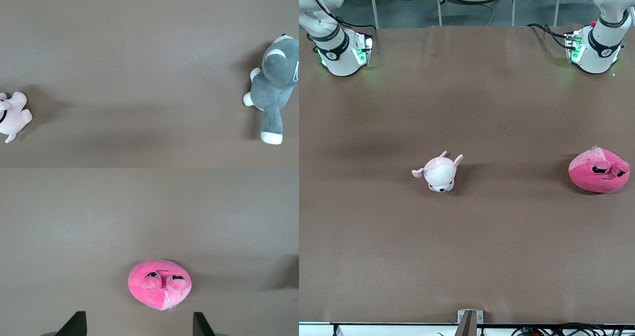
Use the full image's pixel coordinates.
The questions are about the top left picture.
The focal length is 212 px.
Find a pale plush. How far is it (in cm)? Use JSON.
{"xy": [10, 117], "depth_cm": 56.9}
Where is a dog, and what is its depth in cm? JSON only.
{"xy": [280, 76], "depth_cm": 48.3}
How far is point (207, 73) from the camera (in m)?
0.616
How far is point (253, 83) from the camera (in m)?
0.582
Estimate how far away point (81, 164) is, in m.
0.660
